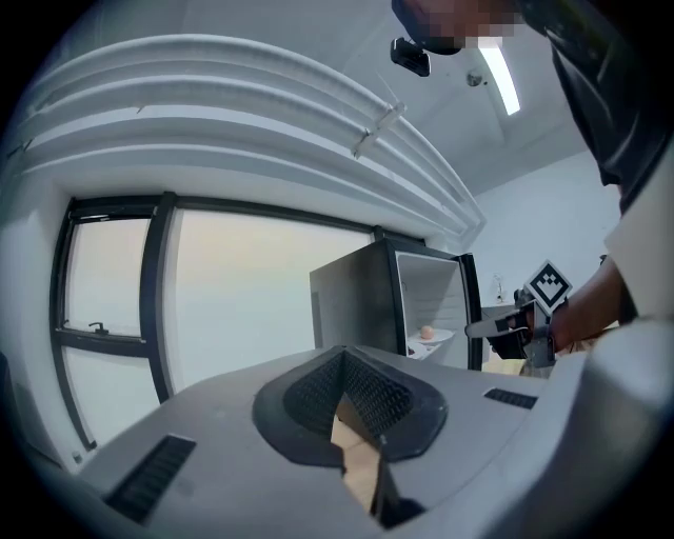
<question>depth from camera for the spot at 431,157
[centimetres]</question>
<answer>89.3 cm, roughly.</answer>
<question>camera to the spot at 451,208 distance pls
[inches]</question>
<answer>Maybe 63.7 in.</answer>
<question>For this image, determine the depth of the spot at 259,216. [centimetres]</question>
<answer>98.9 cm from the camera.</answer>
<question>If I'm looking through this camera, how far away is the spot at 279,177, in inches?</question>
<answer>I'd say 30.7 in.</answer>
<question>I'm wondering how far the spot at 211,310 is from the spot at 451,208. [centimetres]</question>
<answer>243.4 cm or so.</answer>
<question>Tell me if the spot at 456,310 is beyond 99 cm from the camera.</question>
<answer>nope</answer>
